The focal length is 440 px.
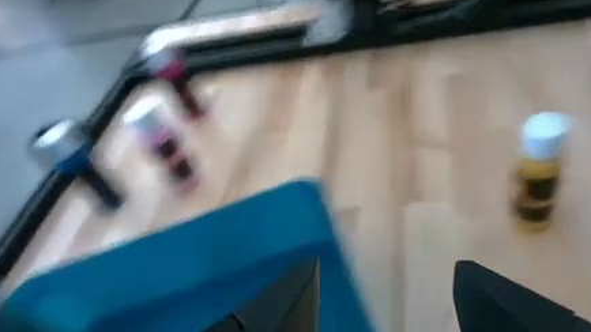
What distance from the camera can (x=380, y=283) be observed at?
343 mm

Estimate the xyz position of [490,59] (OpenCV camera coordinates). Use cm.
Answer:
(23.5, -12.9, 51.5)

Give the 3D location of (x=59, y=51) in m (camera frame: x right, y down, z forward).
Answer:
(-1.659, -0.806, 3.394)

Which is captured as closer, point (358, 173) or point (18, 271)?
point (358, 173)

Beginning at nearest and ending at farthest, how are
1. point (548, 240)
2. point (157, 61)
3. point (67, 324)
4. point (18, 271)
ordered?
point (548, 240)
point (67, 324)
point (18, 271)
point (157, 61)

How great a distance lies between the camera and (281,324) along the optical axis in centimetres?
7.0

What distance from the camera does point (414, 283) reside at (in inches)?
13.09

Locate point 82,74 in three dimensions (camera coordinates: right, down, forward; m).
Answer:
(-1.347, -0.579, 3.032)

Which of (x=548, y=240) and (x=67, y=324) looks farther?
(x=67, y=324)

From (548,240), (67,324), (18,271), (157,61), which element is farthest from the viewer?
(157,61)

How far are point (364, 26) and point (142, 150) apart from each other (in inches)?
12.75

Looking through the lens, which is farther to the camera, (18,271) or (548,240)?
(18,271)

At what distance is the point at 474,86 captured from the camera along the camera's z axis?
48.6cm

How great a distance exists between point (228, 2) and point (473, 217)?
125.85 inches

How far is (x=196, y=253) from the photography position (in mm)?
378

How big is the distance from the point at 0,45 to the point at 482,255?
13.990 feet

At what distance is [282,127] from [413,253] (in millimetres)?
240

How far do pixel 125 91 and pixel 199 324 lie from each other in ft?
1.44

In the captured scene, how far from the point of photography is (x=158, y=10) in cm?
347.2

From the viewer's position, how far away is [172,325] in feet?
1.22

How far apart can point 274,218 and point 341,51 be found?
1.062 ft

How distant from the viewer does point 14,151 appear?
8.351 ft

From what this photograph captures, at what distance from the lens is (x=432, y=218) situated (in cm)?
37.4
